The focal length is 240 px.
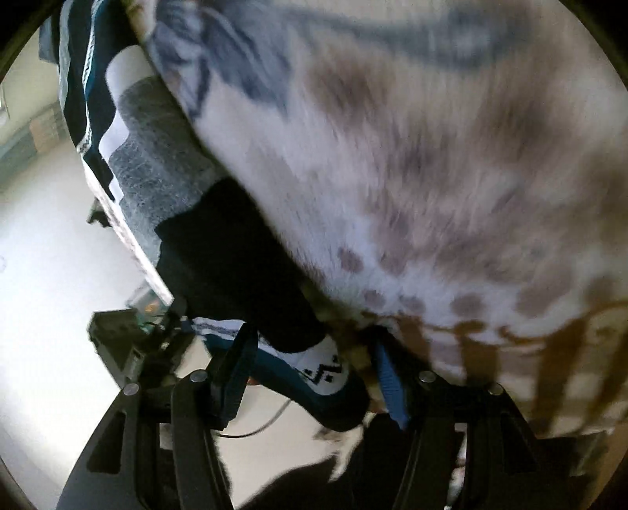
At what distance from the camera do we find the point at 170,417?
0.213 ft

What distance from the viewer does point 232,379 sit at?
0.287 feet

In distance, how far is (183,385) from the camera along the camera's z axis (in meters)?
0.075

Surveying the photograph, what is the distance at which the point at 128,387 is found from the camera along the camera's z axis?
68mm

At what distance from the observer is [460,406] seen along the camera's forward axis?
0.215 feet

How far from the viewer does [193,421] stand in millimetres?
58

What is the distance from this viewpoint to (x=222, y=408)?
74 mm
